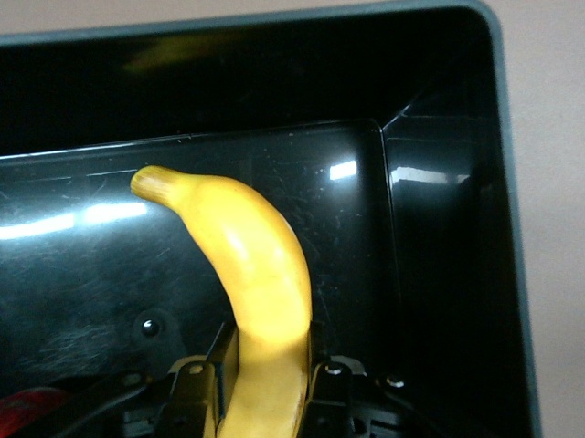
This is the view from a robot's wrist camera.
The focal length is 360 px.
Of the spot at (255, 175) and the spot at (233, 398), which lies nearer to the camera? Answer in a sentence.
That would be the spot at (233, 398).
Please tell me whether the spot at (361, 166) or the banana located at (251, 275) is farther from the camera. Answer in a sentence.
The spot at (361, 166) is the more distant one.
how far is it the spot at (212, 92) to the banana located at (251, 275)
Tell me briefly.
Roughly 0.082 metres in a straight line.
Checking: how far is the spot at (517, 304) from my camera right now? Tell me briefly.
Close to 0.114 metres.
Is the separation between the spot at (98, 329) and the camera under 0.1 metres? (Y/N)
N
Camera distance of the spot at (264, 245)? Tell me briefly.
0.142 metres from the camera.
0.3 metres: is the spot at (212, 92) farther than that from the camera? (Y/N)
N
